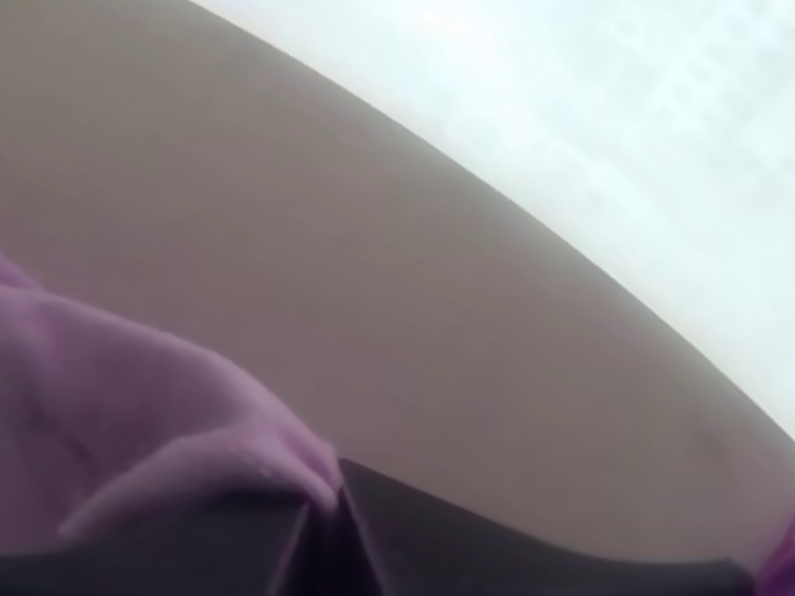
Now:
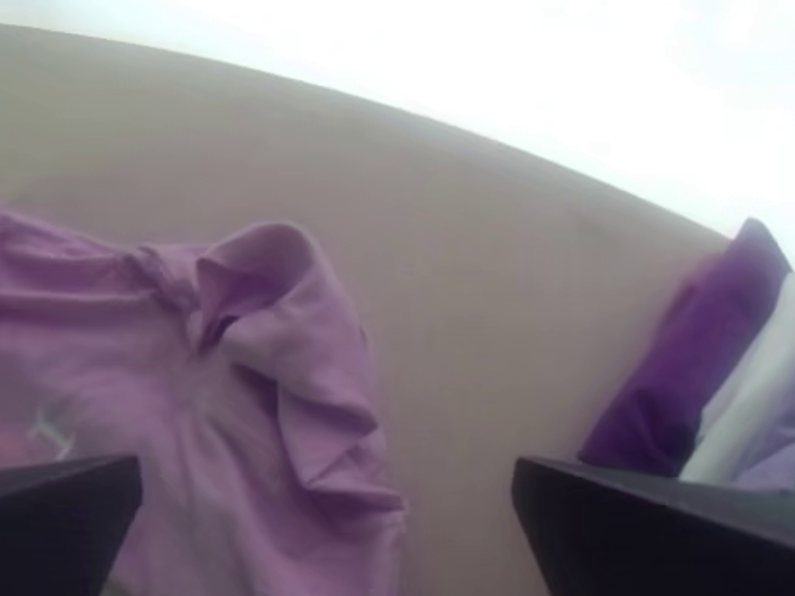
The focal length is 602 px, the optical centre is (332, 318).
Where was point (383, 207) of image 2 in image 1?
[468, 350]
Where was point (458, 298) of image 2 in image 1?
[537, 519]
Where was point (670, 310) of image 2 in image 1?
[761, 569]
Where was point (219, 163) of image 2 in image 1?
[243, 205]
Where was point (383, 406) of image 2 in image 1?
out of view
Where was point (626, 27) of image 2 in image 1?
[788, 171]
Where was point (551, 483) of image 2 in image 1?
on the gripper
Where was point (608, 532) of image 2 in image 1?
on the gripper
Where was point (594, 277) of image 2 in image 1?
[697, 511]
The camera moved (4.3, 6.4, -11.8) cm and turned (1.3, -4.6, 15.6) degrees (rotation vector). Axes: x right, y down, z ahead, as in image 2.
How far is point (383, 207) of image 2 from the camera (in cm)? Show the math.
In image 1: (468, 350)
Lens distortion: small
Corrected for the turn = (468, 350) rotated by (-1.3, 4.6, -15.6) degrees = (525, 319)
Parallax in x = 525 - 383 = 142 px
Pixels from centre = 525 - 332 = 193 px
Depth = (focal length * move right - pixels from centre * move ahead) / parallax = (602 * 4.3 - 193 * (-11.8)) / 142 = (2588.6 - (-2277.4)) / 142 = 4866 / 142 = 34.3 cm
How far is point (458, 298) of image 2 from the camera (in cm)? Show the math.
In image 1: (537, 519)
Lens distortion: too large to triangulate
Estimated depth ~ 31.2 cm
